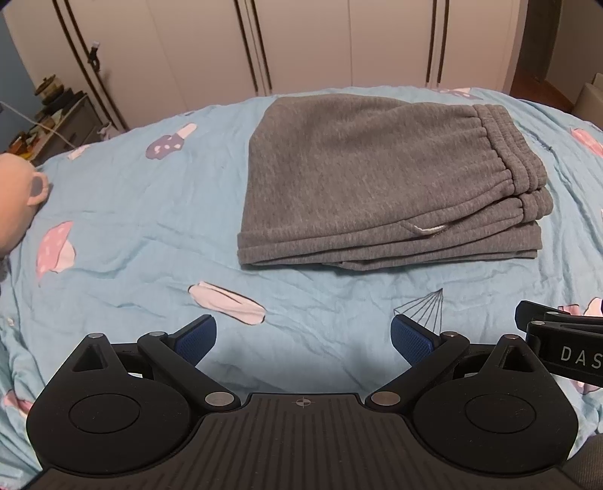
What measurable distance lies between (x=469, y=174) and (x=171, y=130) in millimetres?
560

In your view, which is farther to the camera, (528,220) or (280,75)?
(280,75)

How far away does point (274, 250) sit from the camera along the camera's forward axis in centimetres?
28.7

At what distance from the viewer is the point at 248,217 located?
307 mm

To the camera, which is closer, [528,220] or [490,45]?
[528,220]

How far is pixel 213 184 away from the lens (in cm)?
40.4

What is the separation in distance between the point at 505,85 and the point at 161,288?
6.142ft

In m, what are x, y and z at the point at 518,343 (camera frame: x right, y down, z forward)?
(0.077, 0.034, 0.074)

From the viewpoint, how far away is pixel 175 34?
2.998 ft

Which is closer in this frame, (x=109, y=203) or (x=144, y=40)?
(x=109, y=203)

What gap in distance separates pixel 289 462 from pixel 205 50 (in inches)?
56.77

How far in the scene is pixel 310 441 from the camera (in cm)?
4.7

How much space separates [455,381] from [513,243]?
0.287 meters

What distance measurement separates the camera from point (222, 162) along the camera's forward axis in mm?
426

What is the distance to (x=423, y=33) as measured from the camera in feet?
3.134

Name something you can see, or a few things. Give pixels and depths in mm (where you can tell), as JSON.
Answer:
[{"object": "light blue bed sheet", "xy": [143, 226], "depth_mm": 383}, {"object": "cluttered shelf", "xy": [49, 113]}]

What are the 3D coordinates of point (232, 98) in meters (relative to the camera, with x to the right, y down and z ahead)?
(-0.357, -0.769, 1.272)

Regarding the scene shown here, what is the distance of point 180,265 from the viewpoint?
1.109ft
